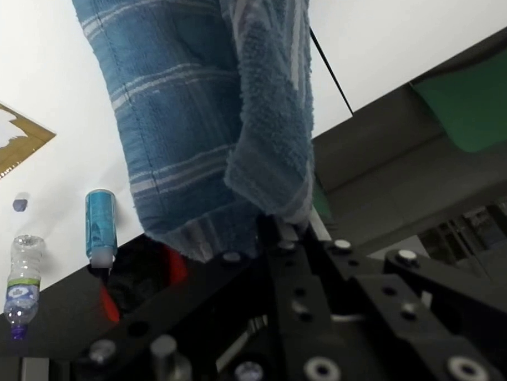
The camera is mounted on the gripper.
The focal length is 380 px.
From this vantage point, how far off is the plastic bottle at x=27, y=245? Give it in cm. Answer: 96.9 cm
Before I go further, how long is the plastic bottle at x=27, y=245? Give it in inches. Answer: 9.8 in
